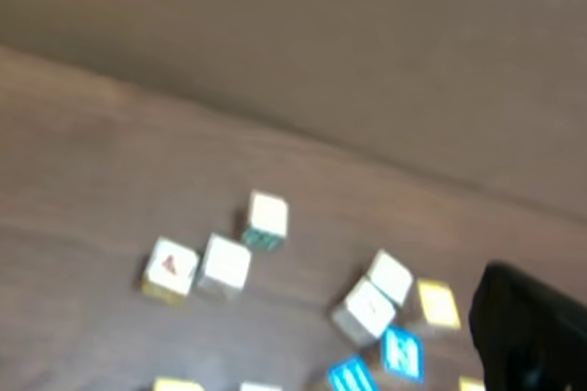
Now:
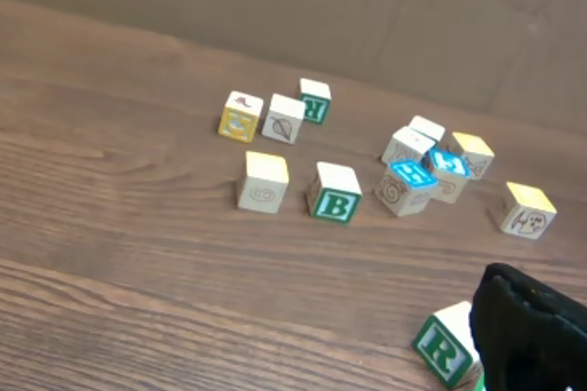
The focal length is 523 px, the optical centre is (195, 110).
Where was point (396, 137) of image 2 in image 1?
[351, 305]
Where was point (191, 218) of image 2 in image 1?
out of view
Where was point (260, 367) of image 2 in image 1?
out of view
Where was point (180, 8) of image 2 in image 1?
[123, 44]
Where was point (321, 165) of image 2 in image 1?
[244, 386]
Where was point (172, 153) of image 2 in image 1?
[75, 342]
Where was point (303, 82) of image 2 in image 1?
[256, 199]
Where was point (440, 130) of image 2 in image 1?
[405, 280]
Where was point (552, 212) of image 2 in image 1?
out of view
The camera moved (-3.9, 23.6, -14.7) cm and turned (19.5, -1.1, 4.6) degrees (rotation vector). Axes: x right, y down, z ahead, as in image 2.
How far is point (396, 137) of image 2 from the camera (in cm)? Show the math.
Match in image 1: (351, 305)
Lens distortion: small
Corrected for the turn = (351, 305) rotated by (-19.5, 1.1, -4.6) degrees = (424, 532)
Shift in y = 532 − 137 = 395 px
Pixels from centre = 532 − 110 = 422 px
Depth = (focal length × move down − pixels from centre × move ahead) / shift = (523 × 23.6 − 422 × (-14.7)) / 395 = (12342.8 − (-6203.4)) / 395 = 18546.2 / 395 = 47.0 cm
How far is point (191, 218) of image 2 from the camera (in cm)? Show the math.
Match in image 1: out of view, so can't triangulate
Depth ≈ 36.5 cm
